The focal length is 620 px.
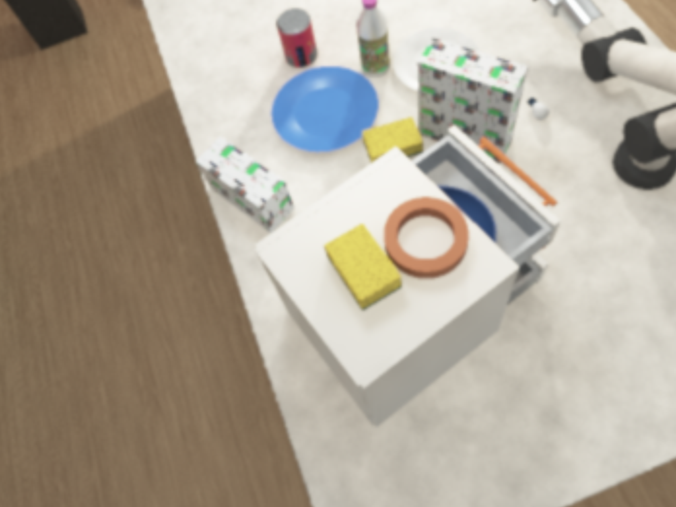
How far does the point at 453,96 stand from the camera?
3.543ft

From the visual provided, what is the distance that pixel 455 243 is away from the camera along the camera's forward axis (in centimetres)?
81.9

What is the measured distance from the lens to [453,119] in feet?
3.729

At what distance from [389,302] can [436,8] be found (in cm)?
84.2

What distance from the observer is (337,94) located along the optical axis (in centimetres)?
130.0

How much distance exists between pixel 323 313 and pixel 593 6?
832 millimetres

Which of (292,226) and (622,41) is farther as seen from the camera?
(622,41)

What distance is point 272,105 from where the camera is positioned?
128.8cm

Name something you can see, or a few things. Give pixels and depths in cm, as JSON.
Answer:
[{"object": "box", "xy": [245, 183], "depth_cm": 111.4}, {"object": "plate", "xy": [325, 109], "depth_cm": 128.5}, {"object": "sponge", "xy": [393, 136], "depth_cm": 119.5}]

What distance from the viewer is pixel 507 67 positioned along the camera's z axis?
40.24 inches

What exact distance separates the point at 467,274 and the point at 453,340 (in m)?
0.119

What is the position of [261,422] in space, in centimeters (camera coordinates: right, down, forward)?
(-20.5, 45.1, 169.1)

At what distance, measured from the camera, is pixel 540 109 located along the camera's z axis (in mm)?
1191

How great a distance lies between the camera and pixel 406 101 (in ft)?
4.180

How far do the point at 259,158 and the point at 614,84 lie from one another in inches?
28.43

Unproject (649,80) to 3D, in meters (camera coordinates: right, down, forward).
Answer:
(0.513, -0.285, 1.024)
